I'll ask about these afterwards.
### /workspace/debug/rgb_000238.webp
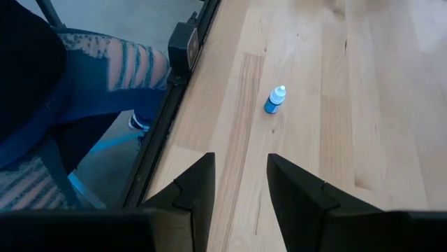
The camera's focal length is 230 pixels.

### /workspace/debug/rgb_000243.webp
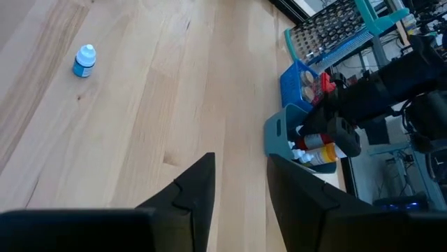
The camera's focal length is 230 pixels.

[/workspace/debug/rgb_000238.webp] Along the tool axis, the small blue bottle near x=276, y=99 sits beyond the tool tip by 18 cm.
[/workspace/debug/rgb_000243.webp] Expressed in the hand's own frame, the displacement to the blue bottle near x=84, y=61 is 16 cm to the left, 3 cm up and 15 cm forward.
